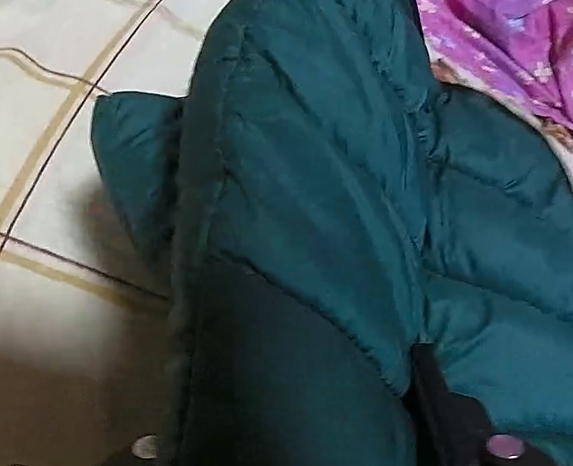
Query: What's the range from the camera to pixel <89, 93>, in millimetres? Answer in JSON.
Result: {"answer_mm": 212}
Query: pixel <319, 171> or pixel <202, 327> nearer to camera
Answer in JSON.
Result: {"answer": "pixel <202, 327>"}
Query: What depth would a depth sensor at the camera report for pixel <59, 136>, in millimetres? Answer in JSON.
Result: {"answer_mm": 191}
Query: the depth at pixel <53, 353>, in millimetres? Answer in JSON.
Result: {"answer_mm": 143}
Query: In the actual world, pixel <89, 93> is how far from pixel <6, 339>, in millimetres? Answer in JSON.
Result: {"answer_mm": 128}
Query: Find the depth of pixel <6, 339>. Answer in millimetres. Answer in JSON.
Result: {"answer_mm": 136}
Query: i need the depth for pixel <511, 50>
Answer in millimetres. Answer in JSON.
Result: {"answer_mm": 768}
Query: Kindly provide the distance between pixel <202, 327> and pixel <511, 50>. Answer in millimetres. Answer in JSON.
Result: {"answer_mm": 884}
